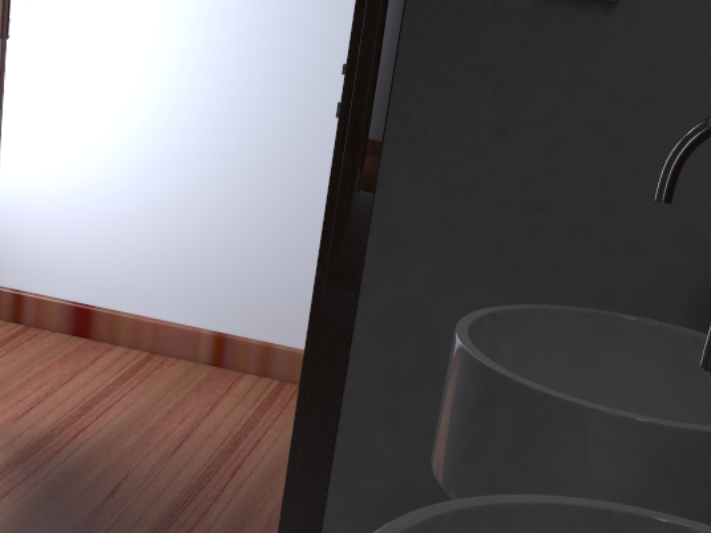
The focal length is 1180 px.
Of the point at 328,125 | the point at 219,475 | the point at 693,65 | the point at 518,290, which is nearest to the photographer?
the point at 693,65

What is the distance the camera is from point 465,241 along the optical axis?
185cm

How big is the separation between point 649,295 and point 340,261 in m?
0.48

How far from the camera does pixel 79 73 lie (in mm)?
3583

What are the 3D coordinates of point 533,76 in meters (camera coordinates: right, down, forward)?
(0.26, -0.28, 1.78)

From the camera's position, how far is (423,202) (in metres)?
1.85

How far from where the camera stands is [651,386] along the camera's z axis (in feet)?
5.09

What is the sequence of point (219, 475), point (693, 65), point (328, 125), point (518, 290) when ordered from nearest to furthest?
1. point (693, 65)
2. point (518, 290)
3. point (219, 475)
4. point (328, 125)

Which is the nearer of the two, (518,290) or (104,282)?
(518,290)

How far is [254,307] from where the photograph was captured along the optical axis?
11.9 ft

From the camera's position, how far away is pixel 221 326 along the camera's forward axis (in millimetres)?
3664

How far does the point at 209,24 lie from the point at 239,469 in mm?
1334

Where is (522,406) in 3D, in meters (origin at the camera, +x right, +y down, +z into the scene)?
(0.17, 0.14, 1.22)

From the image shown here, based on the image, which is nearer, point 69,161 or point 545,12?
point 545,12

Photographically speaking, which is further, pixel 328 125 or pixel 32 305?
pixel 32 305

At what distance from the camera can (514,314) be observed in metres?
1.50

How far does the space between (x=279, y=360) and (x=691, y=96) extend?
2.09 metres

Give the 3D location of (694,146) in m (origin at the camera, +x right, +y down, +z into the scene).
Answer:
(0.36, -0.13, 1.29)

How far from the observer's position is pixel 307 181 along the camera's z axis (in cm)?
352

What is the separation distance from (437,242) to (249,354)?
1.87 m

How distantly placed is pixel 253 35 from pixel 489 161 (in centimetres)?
179

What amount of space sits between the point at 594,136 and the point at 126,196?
214cm

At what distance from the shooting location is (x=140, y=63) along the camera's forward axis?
11.6 feet
